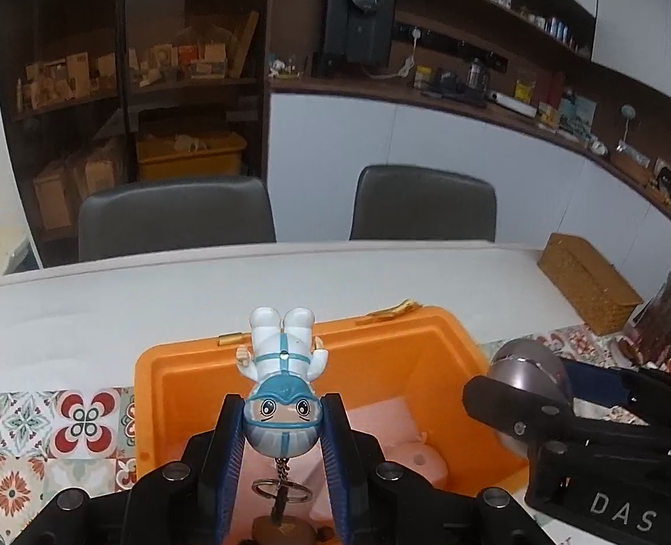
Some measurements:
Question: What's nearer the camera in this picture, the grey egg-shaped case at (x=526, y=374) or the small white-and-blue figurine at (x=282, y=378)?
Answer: The small white-and-blue figurine

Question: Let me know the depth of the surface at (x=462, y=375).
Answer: 309 millimetres

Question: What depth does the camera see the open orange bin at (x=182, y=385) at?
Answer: 264 millimetres

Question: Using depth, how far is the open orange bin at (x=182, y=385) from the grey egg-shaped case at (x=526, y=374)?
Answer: 251 millimetres

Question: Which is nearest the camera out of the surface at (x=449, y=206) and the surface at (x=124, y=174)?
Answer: The surface at (x=449, y=206)

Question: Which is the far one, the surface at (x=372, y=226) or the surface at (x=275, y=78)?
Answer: The surface at (x=275, y=78)

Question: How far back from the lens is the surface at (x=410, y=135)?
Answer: 1110 millimetres

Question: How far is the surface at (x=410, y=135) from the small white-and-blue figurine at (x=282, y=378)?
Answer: 1150 millimetres

